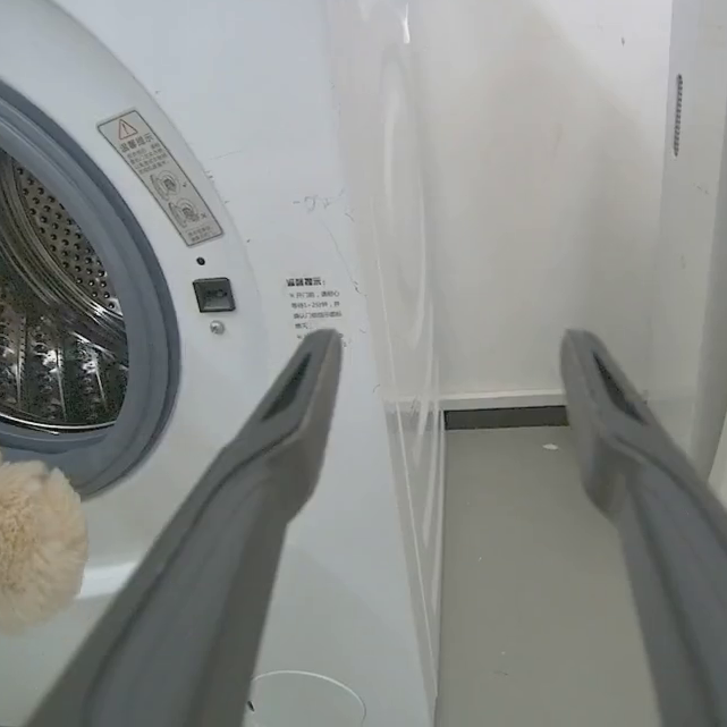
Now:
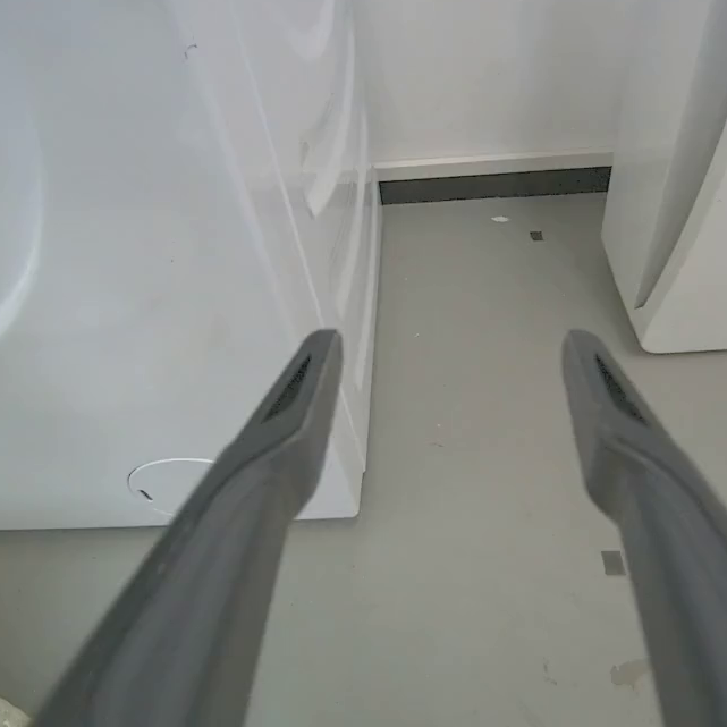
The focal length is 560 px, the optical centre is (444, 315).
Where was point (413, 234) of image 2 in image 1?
[475, 459]
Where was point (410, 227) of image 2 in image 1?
[471, 452]
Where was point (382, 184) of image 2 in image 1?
[447, 413]
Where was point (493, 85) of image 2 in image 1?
[542, 339]
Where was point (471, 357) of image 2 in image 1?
[530, 583]
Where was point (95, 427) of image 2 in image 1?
hidden
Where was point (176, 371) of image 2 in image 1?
[309, 590]
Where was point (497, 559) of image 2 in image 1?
out of view
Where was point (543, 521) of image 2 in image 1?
out of view
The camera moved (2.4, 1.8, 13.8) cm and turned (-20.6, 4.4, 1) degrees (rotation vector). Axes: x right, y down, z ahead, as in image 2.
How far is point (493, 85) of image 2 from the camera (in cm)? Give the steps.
In image 1: (542, 339)
Lens distortion: small
Corrected for the turn = (542, 339) rotated by (20.6, -4.4, -1) degrees = (500, 131)
Shift in y = 131 − 85 = 46 px
Pixels from centre = 131 − 315 = -184 px
Depth = (focal length × move down − pixels from centre × move ahead) ÷ shift = (560 × 1.8 − (-184) × 13.8) ÷ 46 = (1008 − (-2539.2)) ÷ 46 = 3547.2 ÷ 46 = 77.1 cm
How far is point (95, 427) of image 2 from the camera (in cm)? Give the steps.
In image 1: hidden, so can't triangulate
Depth ≈ 37.4 cm
